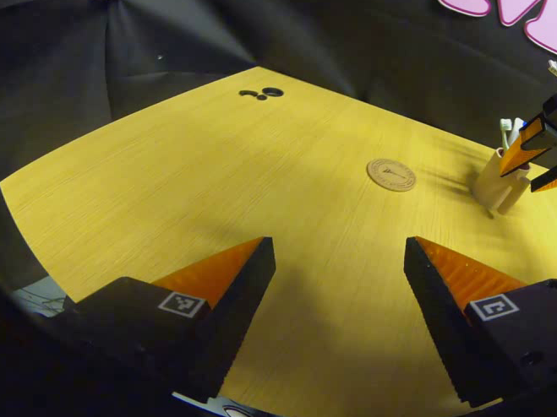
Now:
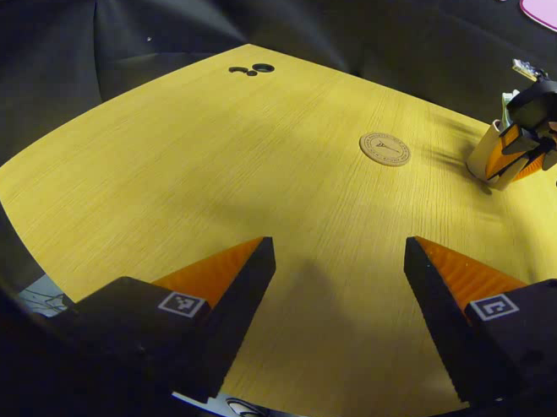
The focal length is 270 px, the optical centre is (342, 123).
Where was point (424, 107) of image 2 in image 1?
[430, 133]
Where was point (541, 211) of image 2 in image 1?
[543, 232]
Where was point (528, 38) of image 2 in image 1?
[532, 63]
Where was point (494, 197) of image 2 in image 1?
[496, 220]
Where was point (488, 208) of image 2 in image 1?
[492, 231]
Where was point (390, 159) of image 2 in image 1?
[396, 184]
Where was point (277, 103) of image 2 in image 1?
[287, 127]
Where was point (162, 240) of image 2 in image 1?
[175, 258]
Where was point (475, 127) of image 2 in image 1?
[480, 151]
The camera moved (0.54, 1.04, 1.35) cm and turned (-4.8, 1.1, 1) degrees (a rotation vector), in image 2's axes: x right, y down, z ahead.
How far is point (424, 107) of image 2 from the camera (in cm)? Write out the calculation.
Same point in image 1: (430, 133)
Lens distortion: small
Corrected for the turn = (430, 133) rotated by (4.8, -1.1, -1) degrees = (424, 109)
Disparity in y = 109 - 107 = 2 px, too small to triangulate
Depth ≈ 64.3 cm
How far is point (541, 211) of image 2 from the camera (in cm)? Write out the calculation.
Same point in image 1: (543, 232)
Lens distortion: too large to triangulate
Depth ≈ 36.2 cm
